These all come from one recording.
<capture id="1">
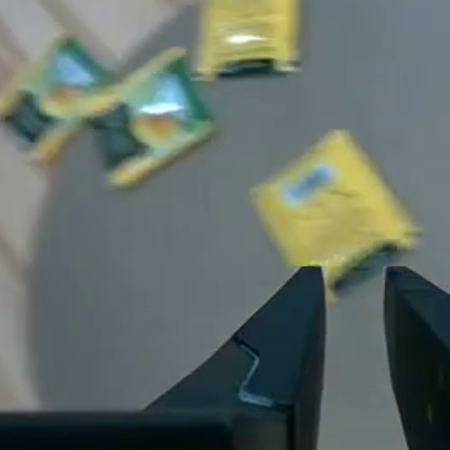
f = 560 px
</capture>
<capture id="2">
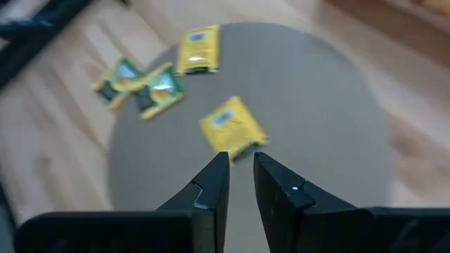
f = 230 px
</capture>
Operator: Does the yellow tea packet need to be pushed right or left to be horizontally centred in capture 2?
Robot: Right.
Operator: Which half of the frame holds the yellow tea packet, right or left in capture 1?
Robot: Left.
